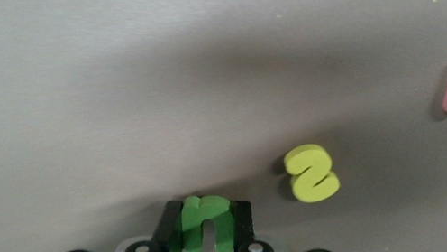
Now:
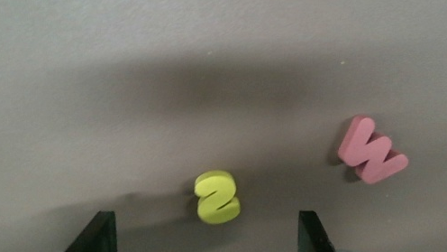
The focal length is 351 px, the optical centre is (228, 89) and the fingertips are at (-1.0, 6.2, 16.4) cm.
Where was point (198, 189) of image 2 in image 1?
[289, 167]
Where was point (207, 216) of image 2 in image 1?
[304, 194]
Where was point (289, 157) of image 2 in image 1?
[386, 118]
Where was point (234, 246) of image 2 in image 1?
[339, 223]
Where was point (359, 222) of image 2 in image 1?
out of view
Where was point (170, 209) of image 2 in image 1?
[261, 191]
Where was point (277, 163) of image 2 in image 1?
[372, 126]
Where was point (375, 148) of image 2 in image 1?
out of view
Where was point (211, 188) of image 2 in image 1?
[304, 164]
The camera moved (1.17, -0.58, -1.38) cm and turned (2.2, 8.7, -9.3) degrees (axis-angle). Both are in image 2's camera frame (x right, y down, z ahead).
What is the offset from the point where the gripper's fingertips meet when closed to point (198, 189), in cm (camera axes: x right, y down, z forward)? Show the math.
In image 1: (289, 167)
Lens distortion: small
Without the rotation = (289, 167) rotated by (-2.2, -8.7, 9.3) degrees = (221, 185)
Parallax in x = 221 − 198 = 23 px
Pixels from centre = 221 − 228 = -7 px
Depth = (focal length × move right − pixels from centre × move ahead) ÷ parallax = (351 × 1.17 − (-7) × (-1.38)) ÷ 23 = (410.67 − 9.66) ÷ 23 = 401.01 ÷ 23 = 17.4 cm
Right of the camera = (x − centre x) × depth ÷ focal length = (198 − 228) × 17.4 ÷ 351 = -1.5 cm
Down from the camera = (y − centre y) × depth ÷ focal length = (189 − 89) × 17.4 ÷ 351 = 5.0 cm
From the fingertips = (right, down, depth) − fingertips = (-1.5, 5.0, 17.4) − (-1.0, 6.2, 16.4) = (-0.5, -1.2, 1.0) cm
Would the fingertips close on that exact spot? maybe
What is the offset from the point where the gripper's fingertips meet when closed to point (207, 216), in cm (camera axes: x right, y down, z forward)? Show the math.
In image 1: (304, 194)
Lens distortion: small
Without the rotation = (304, 194) rotated by (-2.2, -8.7, 9.3) degrees = (232, 213)
Parallax in x = 232 − 207 = 25 px
Pixels from centre = 232 − 228 = 4 px
Depth = (focal length × move right − pixels from centre × move ahead) ÷ parallax = (351 × 1.17 − 4 × (-1.38)) ÷ 25 = (410.67 − (-5.52)) ÷ 25 = 416.19 ÷ 25 = 16.6 cm
Right of the camera = (x − centre x) × depth ÷ focal length = (207 − 228) × 16.6 ÷ 351 = -1.0 cm
Down from the camera = (y − centre y) × depth ÷ focal length = (216 − 89) × 16.6 ÷ 351 = 6.0 cm
From the fingertips = (right, down, depth) − fingertips = (-1.0, 6.0, 16.6) − (-1.0, 6.2, 16.4) = (0.0, -0.2, 0.2) cm
Would the fingertips close on that exact spot? yes
